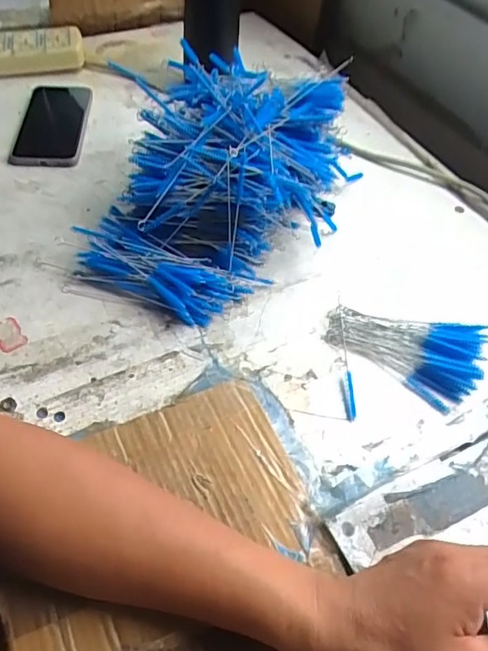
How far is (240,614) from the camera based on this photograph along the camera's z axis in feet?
0.924

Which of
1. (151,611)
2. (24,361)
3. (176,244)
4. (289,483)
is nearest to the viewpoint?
(151,611)

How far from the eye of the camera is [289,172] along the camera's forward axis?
477 mm

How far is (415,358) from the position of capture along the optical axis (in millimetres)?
457

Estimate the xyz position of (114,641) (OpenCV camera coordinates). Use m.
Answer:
(-0.080, 0.195, 0.305)

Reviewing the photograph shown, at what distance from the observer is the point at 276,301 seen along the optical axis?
50.2cm

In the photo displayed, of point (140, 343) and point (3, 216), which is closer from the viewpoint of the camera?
point (140, 343)

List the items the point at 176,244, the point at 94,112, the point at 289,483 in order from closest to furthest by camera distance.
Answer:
the point at 289,483 < the point at 176,244 < the point at 94,112

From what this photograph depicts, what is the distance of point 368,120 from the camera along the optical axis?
73.7 centimetres

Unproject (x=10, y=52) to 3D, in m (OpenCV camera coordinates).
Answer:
(-0.319, -0.371, 0.697)

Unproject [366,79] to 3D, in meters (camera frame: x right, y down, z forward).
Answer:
(0.190, -0.381, 0.819)

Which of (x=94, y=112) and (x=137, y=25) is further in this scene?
(x=137, y=25)

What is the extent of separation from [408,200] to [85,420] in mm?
457

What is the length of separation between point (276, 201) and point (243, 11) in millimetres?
694

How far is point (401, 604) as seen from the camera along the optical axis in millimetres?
262

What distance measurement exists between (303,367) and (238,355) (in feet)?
0.190

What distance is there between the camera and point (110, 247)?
1.576ft

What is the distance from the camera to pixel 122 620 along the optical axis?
1.022ft

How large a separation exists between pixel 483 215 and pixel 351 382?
0.312m

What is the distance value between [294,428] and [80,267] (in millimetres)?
254

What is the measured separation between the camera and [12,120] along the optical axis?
657mm

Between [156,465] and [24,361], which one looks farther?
[24,361]

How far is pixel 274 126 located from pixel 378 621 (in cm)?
40.3
